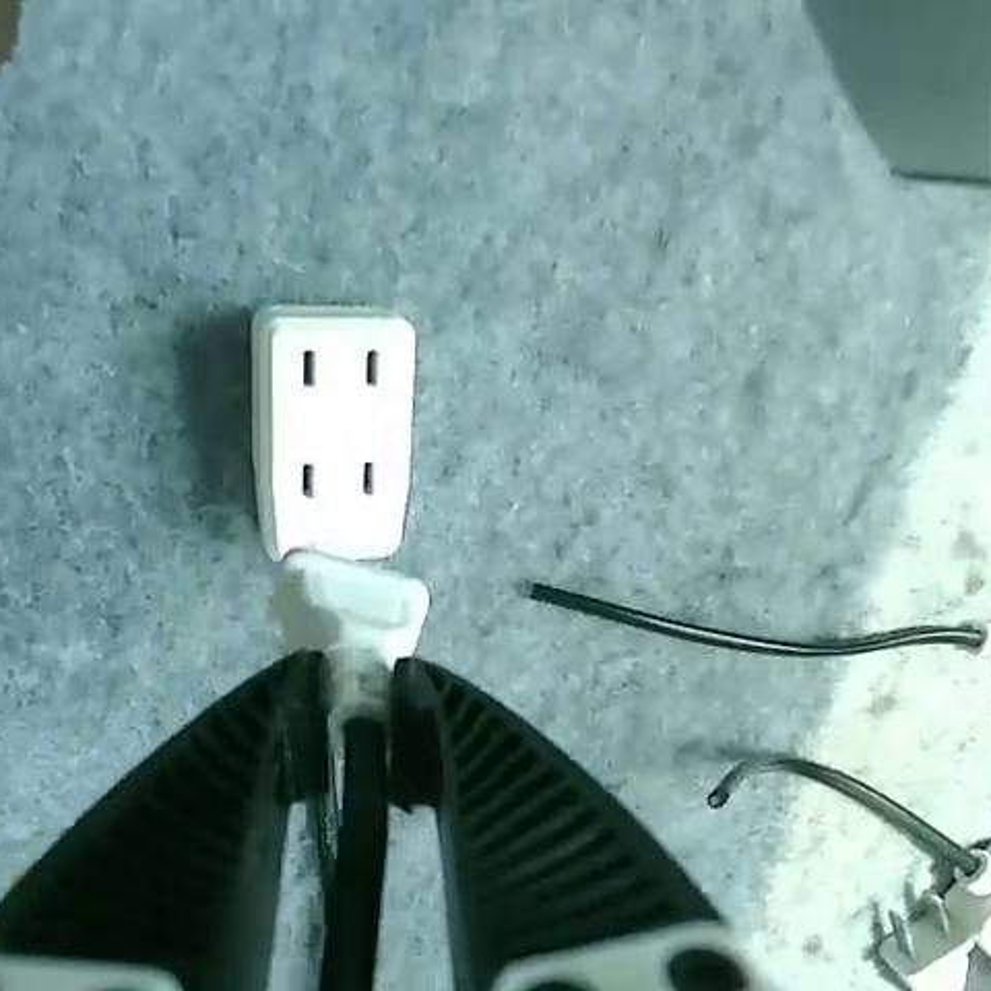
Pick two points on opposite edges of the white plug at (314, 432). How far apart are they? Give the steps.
Physical size ≈ 3.0 cm
Opposite edges: (254, 432), (411, 432)
Size in the image = 411 - 254 = 157 px
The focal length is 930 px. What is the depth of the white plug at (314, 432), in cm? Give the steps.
Distance = focal length × physical size / size in the image = 930 × 3.0 / 157 = 17.8 cm
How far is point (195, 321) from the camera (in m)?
0.185
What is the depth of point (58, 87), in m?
0.169
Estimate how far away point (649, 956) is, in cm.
7.8
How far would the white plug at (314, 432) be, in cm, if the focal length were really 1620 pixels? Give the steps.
Distance = focal length × physical size / size in the image = 1620 × 3.0 / 157 = 31.0 cm
